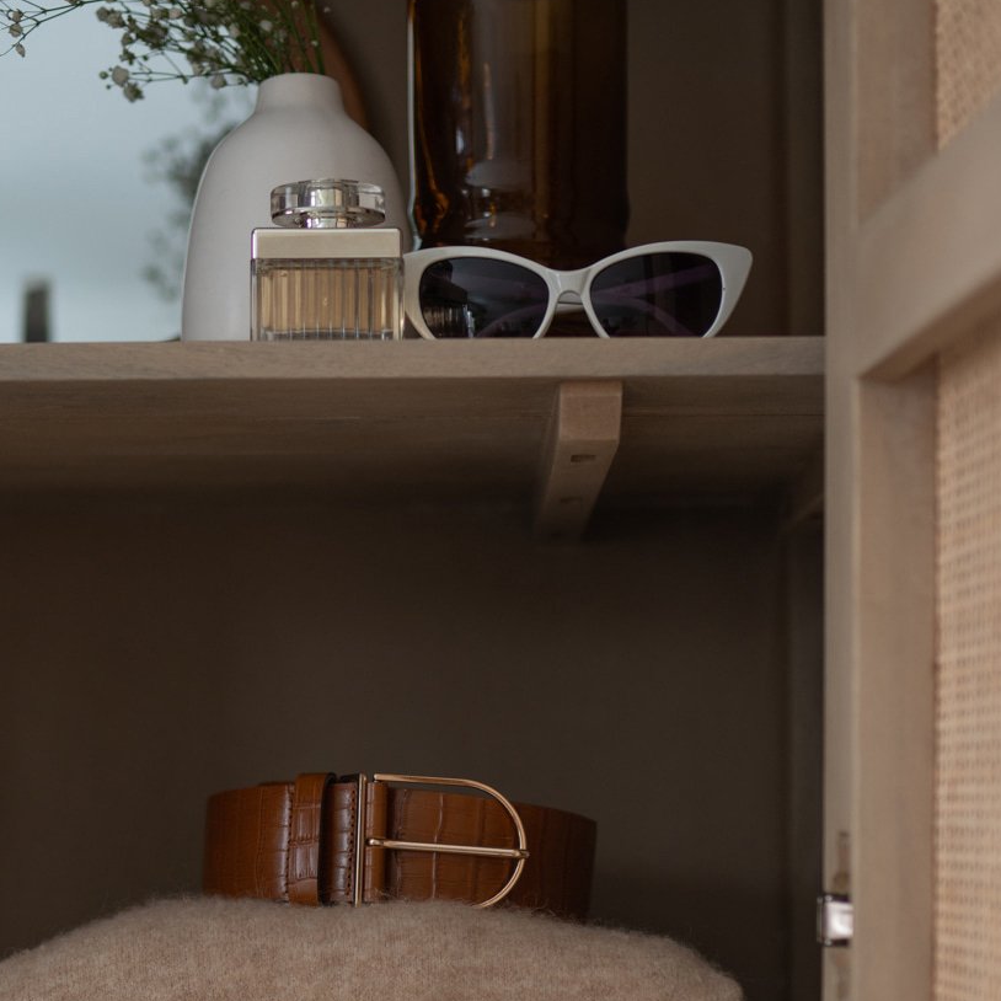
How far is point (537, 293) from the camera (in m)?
0.976
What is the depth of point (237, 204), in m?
1.051
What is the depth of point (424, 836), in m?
0.999
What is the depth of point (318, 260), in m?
0.946
